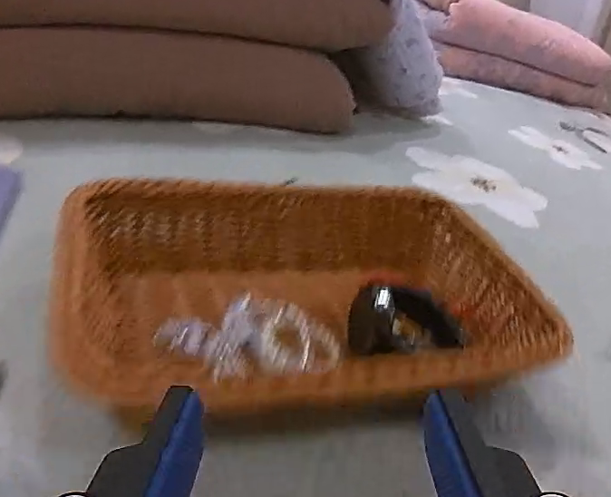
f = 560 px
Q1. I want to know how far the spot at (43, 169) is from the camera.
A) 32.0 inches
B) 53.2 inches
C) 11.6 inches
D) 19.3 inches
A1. D

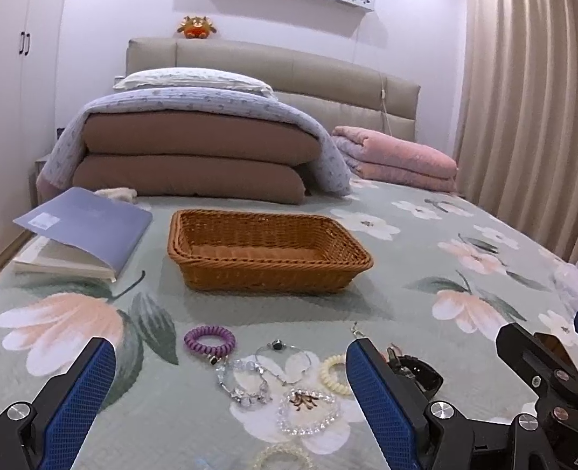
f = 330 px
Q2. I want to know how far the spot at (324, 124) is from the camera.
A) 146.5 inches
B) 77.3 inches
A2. B

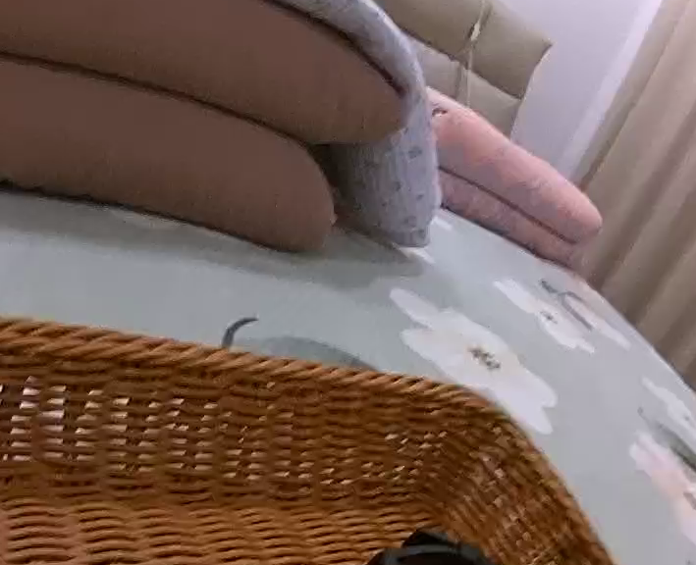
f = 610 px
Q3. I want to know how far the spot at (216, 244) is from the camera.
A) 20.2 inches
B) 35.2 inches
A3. A

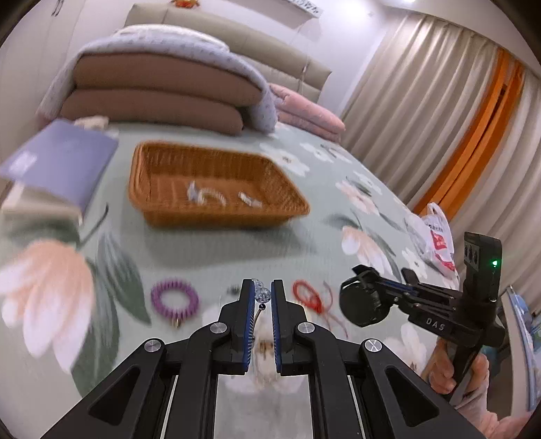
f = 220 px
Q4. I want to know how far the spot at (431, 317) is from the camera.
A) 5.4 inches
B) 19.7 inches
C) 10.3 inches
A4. A

